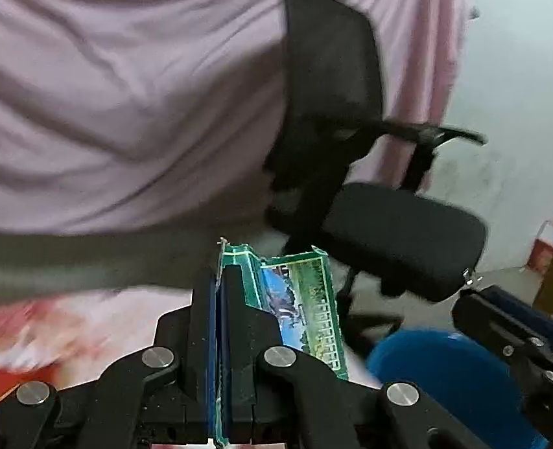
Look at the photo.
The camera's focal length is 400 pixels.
From the lens, the black office chair at x=365, y=187 is about 1052 millimeters away.
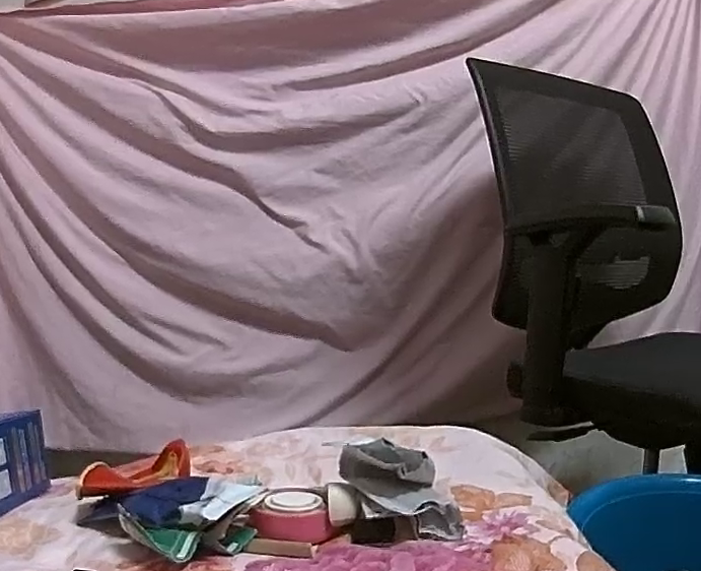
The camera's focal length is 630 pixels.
From the lens, point x=96, y=207 is about 1273 millimeters away.
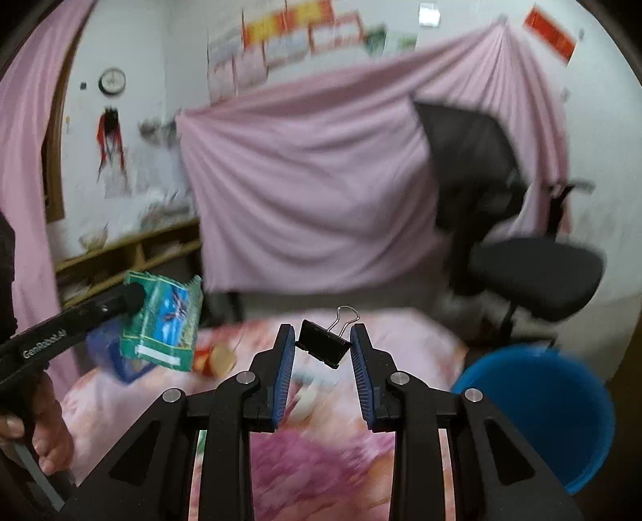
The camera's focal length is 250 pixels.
From the lens, the black binder clip at x=323, y=343 is about 113 millimeters away.
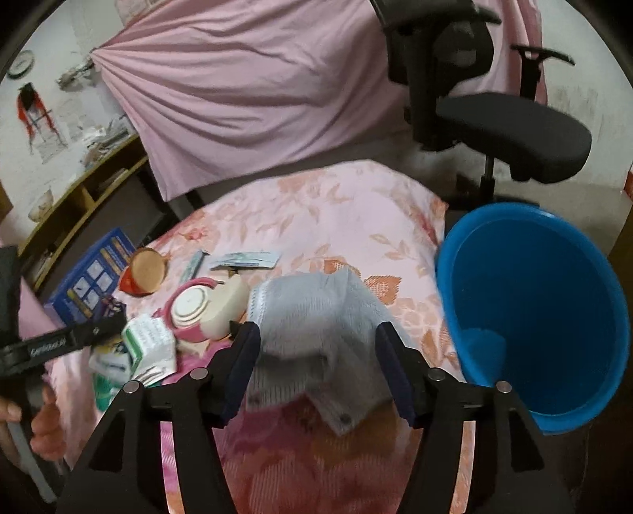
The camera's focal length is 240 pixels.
From the lens, the black office chair at x=494, y=110 is about 330 millimeters away.
